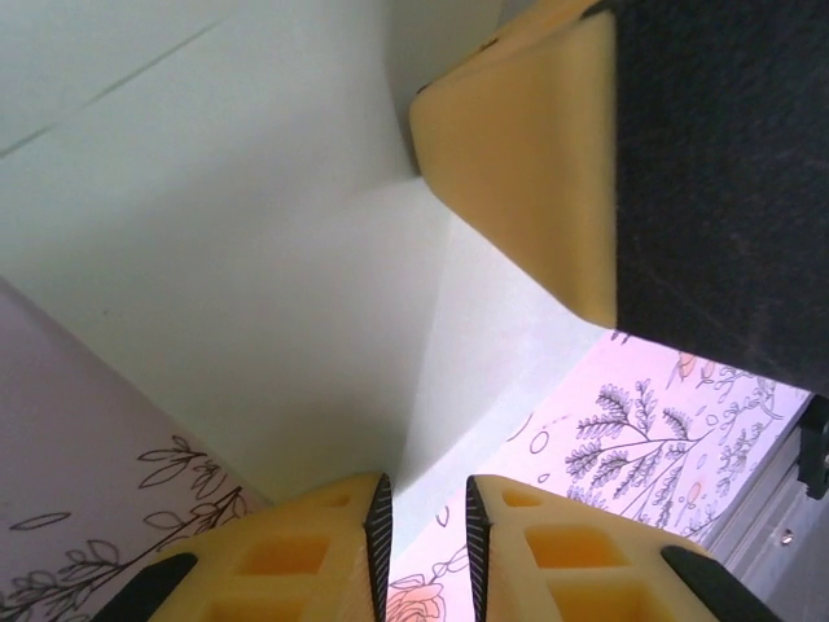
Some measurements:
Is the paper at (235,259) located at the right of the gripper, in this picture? No.
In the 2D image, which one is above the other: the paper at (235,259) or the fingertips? The paper at (235,259).
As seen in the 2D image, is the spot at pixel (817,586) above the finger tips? No.
